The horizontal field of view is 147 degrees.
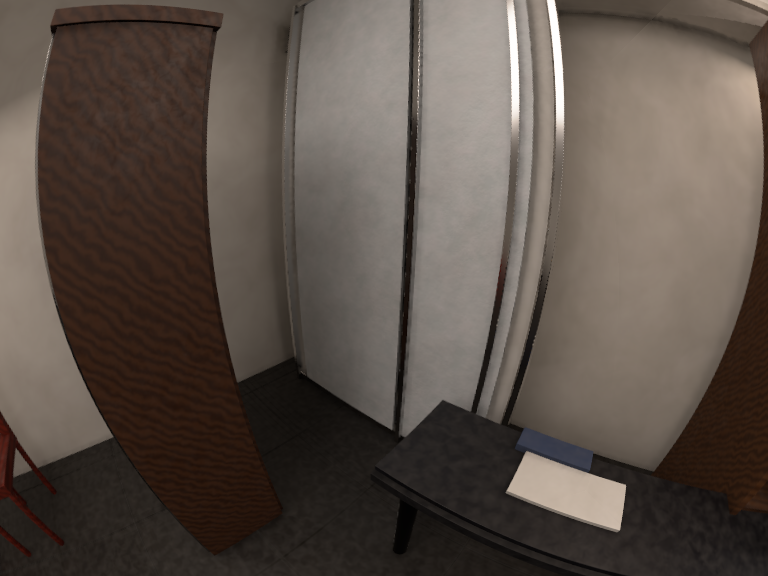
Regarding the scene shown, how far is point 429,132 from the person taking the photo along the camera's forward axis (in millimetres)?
1090

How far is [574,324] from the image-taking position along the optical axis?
55.73 inches

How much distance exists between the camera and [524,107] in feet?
2.724

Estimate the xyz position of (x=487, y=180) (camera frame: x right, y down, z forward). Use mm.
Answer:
(379, -394, 1003)

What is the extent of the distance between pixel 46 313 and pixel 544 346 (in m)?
2.937

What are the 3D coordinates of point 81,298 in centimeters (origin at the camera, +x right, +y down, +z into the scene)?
(-70.7, 2.5, 44.2)

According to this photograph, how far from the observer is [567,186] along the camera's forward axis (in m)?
1.271

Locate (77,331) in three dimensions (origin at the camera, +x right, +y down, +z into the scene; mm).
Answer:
(-733, 104, 440)

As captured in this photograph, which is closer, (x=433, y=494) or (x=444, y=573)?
(x=433, y=494)

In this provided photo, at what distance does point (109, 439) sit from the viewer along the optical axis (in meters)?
1.260

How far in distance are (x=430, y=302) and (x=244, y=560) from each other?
151.9 cm

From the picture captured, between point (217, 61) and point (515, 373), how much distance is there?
8.169 feet

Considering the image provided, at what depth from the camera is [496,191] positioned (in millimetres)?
994

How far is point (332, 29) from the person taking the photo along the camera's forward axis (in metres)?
1.218

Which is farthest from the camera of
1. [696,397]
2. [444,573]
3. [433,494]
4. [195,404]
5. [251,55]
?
[251,55]

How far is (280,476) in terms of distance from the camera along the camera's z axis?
4.515 ft

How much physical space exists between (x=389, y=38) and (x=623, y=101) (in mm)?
1185

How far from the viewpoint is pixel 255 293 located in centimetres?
211.9

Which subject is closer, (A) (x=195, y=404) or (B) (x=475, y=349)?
(A) (x=195, y=404)

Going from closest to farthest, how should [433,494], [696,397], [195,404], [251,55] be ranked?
[433,494] < [195,404] < [696,397] < [251,55]

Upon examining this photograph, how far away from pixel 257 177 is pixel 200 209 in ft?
4.669

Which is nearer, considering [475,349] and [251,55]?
[475,349]

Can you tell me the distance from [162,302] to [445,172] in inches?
41.84
